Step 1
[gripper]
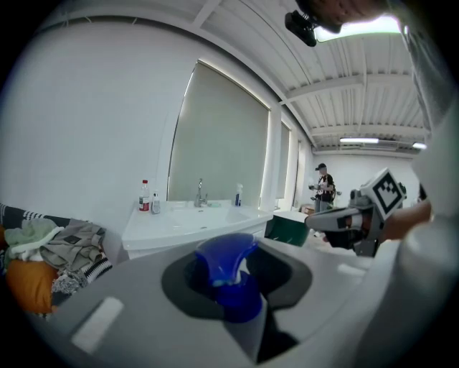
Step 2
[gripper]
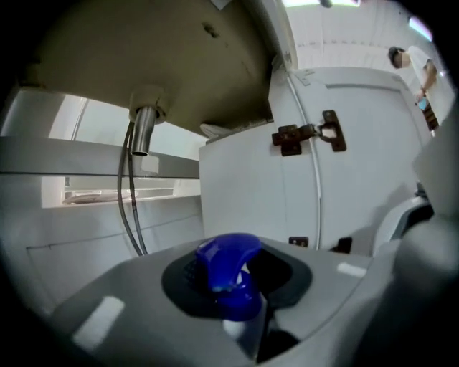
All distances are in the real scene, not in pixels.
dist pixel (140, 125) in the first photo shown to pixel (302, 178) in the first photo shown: 3.76 metres.
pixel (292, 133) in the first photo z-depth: 2.57 metres.
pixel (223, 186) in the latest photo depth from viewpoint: 0.21 metres.
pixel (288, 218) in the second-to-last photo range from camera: 1.27 metres.
